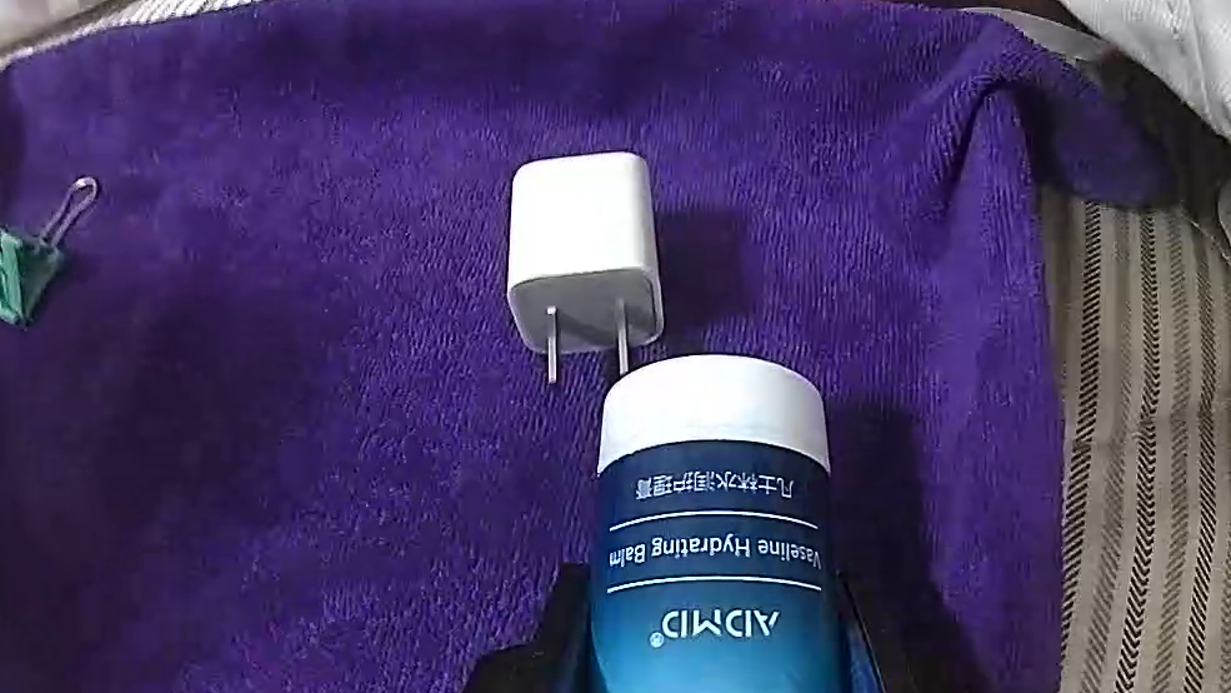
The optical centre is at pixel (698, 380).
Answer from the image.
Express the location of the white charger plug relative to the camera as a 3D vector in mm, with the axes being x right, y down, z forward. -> (-24, -28, 132)
